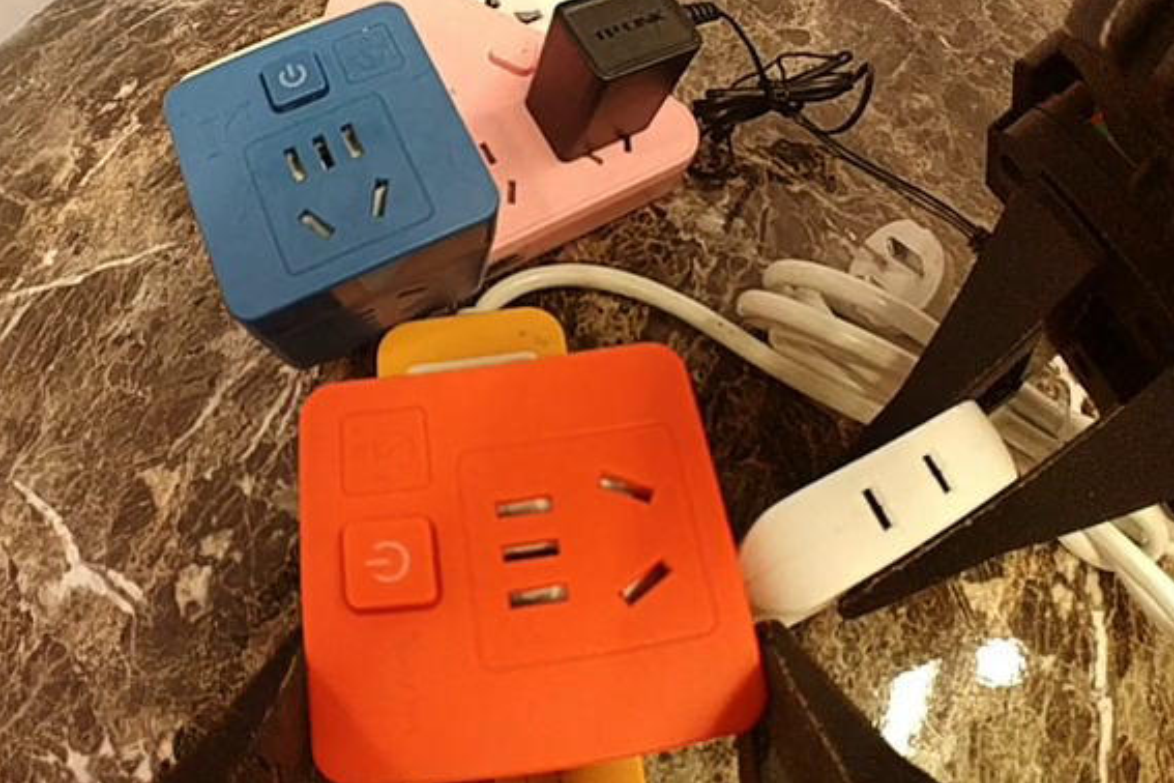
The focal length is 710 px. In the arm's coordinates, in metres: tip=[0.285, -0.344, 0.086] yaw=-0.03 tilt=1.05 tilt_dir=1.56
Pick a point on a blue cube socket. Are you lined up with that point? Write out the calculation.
Blue cube socket: at (340, 185)
Where the gripper would land if lowered straight down: (543, 669)
Error right in the picture ≈ -0.038 m
Error up in the picture ≈ 0.086 m
Picture right, in the arm's axes = (cos(yaw), sin(yaw)) = (cos(-0.03), sin(-0.03)) = (1.000, -0.030)
Picture up, in the arm's axes = (-sin(yaw), cos(yaw)) = (0.030, 1.000)
Move = error right × picture right + error up × picture up = -0.038 × (1.000, -0.030) + 0.086 × (0.030, 1.000) = (-0.035, 0.087) m
Target = tip + move = (0.285, -0.344) + (-0.035, 0.087) = (0.250, -0.257) m
Length of the move = √((-0.035)² + 0.087²) = 0.094 m
Lined up (within 0.02 m)? 0.094 ≥ 0.02, so no
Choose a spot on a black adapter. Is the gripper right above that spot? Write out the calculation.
Black adapter: at (620, 42)
Where the gripper would land if lowered straight down: (543, 669)
Error right in the picture ≈ 0.022 m
Error up in the picture ≈ 0.140 m
Picture right, in the arm's axes = (cos(yaw), sin(yaw)) = (cos(-0.03), sin(-0.03)) = (1.000, -0.030)
Picture up, in the arm's axes = (-sin(yaw), cos(yaw)) = (0.030, 1.000)
Move = error right × picture right + error up × picture up = 0.022 × (1.000, -0.030) + 0.140 × (0.030, 1.000) = (0.026, 0.139) m
Target = tip + move = (0.285, -0.344) + (0.026, 0.139) = (0.311, -0.205) m
Length of the move = √(0.026² + 0.139²) = 0.141 m
Lined up (within 0.02 m)? 0.141 ≥ 0.02, so no
